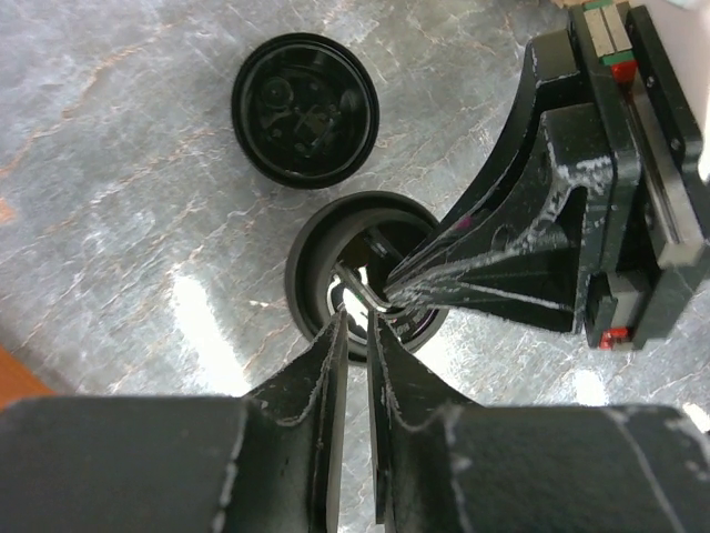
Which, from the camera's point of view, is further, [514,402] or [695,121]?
[514,402]

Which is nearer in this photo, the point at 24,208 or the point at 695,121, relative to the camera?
the point at 695,121

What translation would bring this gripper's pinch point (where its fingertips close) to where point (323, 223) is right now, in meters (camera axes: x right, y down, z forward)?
(-0.016, -0.039, 0.055)

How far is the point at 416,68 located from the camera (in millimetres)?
306

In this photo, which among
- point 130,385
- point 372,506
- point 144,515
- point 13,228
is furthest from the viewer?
point 372,506

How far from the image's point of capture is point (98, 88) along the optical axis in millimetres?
257

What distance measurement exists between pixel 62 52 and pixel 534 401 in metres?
0.415

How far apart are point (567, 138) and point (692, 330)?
16.18 inches

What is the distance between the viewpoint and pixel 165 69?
0.265 meters

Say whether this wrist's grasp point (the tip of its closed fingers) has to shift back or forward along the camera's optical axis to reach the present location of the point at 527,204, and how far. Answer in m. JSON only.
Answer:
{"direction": "back", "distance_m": 0.028}

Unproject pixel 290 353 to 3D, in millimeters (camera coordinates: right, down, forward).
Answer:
(-50, 60, 306)

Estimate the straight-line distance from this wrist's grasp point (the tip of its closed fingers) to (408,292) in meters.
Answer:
0.045

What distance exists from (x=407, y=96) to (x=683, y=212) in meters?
0.245

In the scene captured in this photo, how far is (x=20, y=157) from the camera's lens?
25.1cm

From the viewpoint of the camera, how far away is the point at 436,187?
1.051 feet

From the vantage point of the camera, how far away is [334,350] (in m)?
0.114

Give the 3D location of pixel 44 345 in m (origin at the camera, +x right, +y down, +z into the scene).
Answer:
(-0.195, 0.048, 0.266)

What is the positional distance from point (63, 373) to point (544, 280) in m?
0.284

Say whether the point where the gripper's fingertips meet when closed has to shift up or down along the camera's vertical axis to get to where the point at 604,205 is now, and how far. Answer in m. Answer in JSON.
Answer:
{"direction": "up", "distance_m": 0.033}

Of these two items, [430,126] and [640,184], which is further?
[430,126]

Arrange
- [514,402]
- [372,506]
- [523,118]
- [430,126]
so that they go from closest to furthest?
[523,118], [430,126], [372,506], [514,402]

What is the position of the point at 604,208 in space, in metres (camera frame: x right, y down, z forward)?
(0.058, -0.014, 0.103)

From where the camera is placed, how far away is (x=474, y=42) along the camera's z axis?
0.315m

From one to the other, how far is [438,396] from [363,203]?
14.1 centimetres

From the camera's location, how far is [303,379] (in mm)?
89

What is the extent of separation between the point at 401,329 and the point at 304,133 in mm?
139

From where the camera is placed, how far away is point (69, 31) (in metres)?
0.250
